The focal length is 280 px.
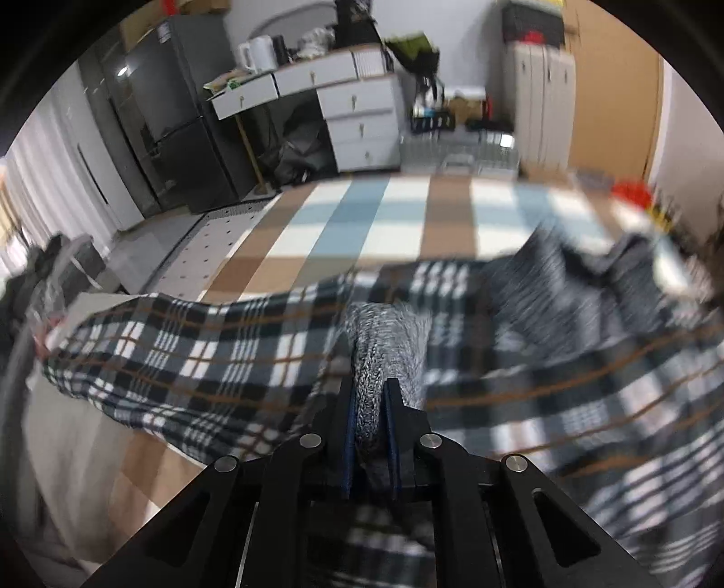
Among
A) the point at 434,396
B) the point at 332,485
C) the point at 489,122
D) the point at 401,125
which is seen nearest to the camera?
the point at 332,485

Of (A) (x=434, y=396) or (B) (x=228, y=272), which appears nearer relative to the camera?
(A) (x=434, y=396)

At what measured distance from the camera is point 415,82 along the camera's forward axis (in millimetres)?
1034

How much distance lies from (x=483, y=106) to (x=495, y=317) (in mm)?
1143

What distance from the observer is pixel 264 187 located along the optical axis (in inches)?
58.60

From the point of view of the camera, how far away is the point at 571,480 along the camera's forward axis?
0.114 m

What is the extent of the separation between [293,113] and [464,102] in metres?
1.053

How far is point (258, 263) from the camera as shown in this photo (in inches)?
12.79

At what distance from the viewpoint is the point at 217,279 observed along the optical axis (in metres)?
0.321

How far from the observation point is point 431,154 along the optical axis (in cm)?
88.8

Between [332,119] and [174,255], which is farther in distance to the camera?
[174,255]

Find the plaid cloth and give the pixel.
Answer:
(190,357)

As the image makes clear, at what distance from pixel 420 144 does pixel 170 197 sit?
6.201ft

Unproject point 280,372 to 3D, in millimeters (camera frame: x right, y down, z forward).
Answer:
(-71, 48, 208)

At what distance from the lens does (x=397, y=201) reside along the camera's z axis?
1.189 feet

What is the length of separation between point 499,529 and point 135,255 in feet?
7.883

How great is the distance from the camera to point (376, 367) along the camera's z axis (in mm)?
116

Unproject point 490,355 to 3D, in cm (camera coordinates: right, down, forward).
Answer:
(8.7, 3.1, 19.0)
